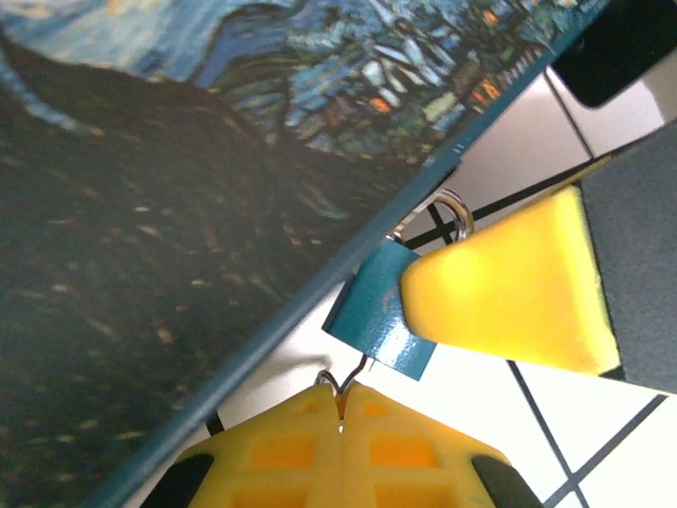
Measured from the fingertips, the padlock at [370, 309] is 1 inch away.
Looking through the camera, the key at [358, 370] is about 5 inches away.
